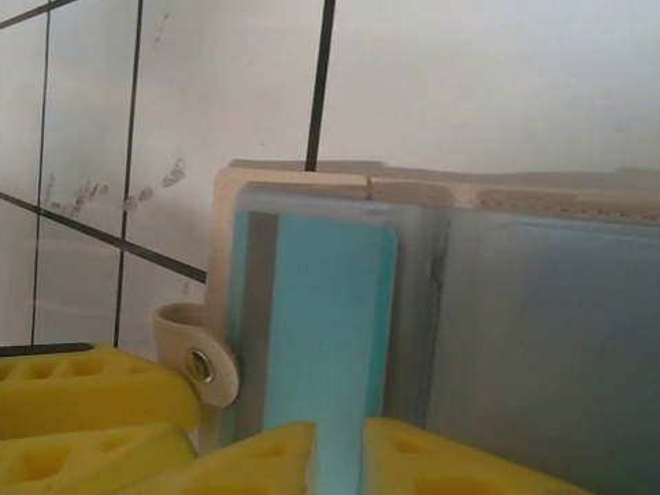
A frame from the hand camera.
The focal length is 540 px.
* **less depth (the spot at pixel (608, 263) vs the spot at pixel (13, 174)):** spot at pixel (608, 263)
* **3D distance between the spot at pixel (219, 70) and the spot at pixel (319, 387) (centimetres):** 9.7
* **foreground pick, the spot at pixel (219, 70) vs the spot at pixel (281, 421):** spot at pixel (281, 421)
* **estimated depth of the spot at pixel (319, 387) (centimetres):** 11.5
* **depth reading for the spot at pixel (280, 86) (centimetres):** 13.9
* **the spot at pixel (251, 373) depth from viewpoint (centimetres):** 13.1
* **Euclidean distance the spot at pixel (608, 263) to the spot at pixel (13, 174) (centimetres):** 31.8
